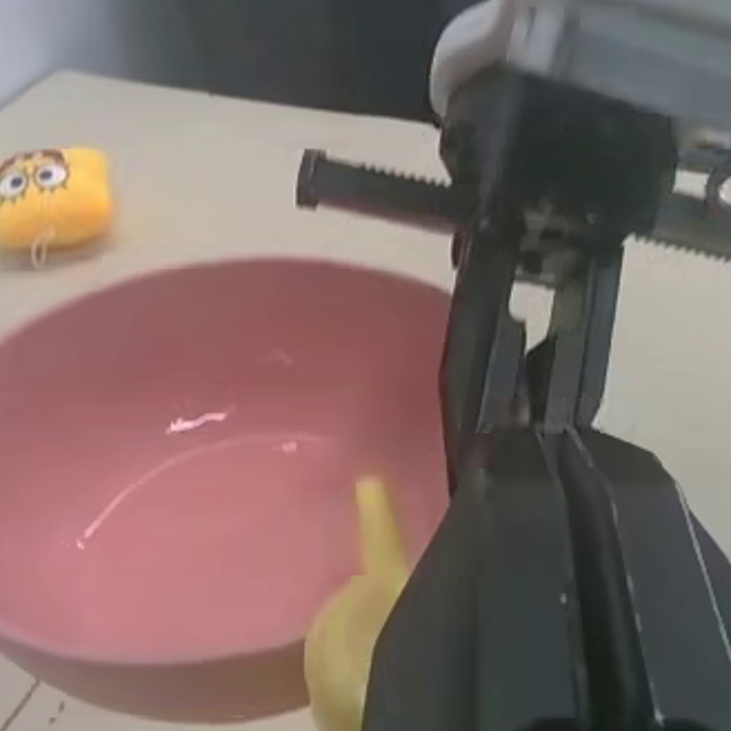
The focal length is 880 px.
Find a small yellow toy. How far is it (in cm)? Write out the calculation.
Position in the image: (45, 198)
Edges: (48, 149), (48, 254)
Apparent size = 254 − 149 = 105 px
True size ≈ 6.9 cm
Distance = focal length × true size ÷ apparent size = 880 × 6.9 ÷ 105 = 57.8 cm
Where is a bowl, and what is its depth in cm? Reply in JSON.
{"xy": [163, 509], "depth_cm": 23.7}
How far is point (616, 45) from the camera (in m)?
0.14
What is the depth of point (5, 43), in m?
0.75
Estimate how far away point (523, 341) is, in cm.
18.3
